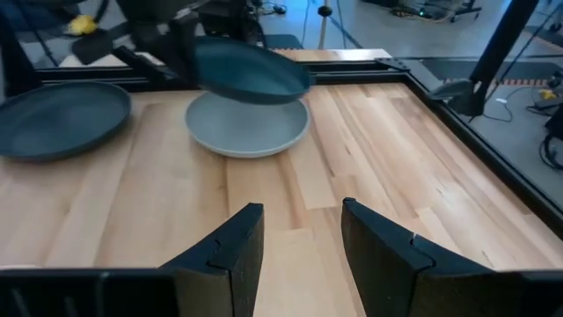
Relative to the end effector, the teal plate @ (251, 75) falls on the left.
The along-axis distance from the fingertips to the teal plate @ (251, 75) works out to 34.4 cm.
